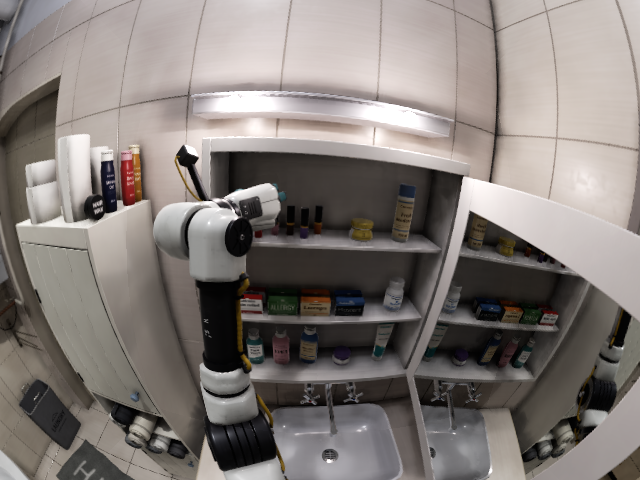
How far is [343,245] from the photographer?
570mm

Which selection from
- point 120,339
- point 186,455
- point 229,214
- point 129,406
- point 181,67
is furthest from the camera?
point 186,455

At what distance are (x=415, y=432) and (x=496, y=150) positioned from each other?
3.900 feet

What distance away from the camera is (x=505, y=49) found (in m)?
0.476

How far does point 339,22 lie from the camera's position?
1.588 feet

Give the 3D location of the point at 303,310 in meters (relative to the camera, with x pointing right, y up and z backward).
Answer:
(-0.045, -0.191, -0.647)

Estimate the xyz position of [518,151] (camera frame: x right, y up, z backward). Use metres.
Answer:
(0.596, 0.266, -0.538)

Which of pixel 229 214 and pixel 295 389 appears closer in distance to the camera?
pixel 229 214

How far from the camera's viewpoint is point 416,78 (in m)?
0.553

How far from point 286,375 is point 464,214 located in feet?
2.238

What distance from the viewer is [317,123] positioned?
23.04 inches

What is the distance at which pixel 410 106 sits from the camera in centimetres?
58.3

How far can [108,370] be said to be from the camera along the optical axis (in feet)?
1.600

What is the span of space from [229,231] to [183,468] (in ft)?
5.116

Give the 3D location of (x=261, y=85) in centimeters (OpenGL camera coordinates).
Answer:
(-15.1, 39.8, -53.7)

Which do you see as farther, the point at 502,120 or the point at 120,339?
the point at 502,120

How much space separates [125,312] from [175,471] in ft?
4.411

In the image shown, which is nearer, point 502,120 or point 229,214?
point 229,214

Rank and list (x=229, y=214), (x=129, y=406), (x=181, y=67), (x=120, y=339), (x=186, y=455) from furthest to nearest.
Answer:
(x=186, y=455) → (x=129, y=406) → (x=181, y=67) → (x=120, y=339) → (x=229, y=214)

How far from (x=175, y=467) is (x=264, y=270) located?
1394 mm

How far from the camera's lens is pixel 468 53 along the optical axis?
20.52 inches

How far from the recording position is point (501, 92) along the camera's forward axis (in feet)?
1.831

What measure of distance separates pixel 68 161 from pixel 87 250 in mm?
208
